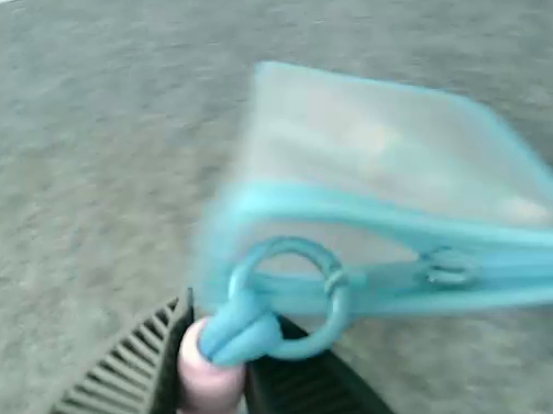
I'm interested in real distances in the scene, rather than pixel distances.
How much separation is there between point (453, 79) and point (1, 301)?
11.05 inches

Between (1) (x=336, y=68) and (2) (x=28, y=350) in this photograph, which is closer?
(2) (x=28, y=350)

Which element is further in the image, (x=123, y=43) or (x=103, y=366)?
(x=123, y=43)

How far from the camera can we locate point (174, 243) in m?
0.251

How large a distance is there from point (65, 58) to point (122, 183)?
0.135 metres

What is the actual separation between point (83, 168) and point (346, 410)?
244 mm

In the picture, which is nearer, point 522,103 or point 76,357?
point 76,357

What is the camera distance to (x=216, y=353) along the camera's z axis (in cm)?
10.1

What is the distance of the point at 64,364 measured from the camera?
0.216 meters

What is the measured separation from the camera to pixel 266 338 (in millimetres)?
97

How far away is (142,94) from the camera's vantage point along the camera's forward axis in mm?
322

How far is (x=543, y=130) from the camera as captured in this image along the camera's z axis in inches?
11.01

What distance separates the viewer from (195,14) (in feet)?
1.215

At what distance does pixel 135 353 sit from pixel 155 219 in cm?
16.7

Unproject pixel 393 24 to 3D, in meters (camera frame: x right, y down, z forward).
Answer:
(0.079, -0.124, 0.345)

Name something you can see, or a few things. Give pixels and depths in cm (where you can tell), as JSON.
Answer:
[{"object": "pink bead", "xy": [203, 384], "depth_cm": 10.0}, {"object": "zipper ring", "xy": [287, 283]}]

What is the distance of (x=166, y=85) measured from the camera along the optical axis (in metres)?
0.326

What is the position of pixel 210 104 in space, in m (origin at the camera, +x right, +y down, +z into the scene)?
(-0.041, -0.064, 0.311)
